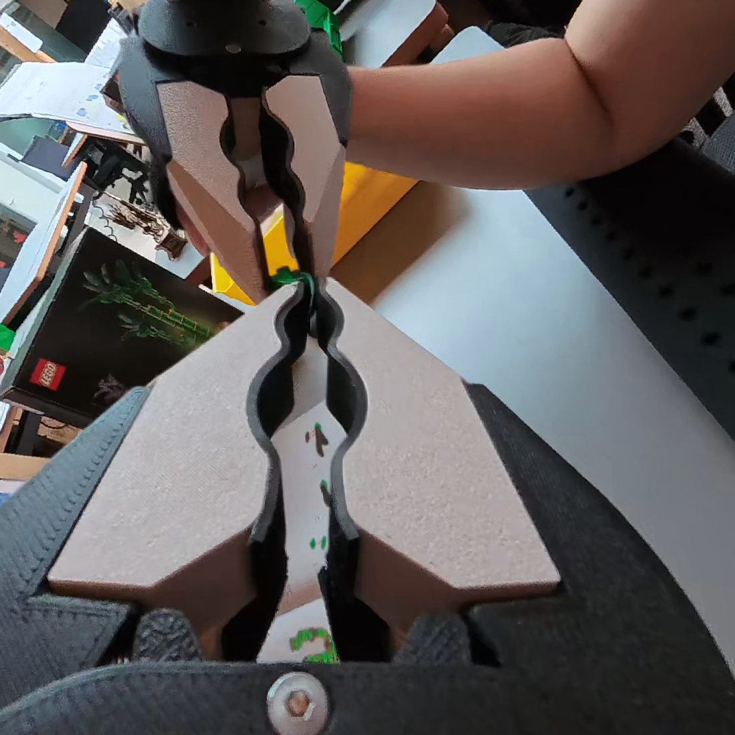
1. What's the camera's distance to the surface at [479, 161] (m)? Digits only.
0.370
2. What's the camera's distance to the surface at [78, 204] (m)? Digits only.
2.901
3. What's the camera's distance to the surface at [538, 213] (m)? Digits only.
0.482
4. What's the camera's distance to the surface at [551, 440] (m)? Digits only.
0.390
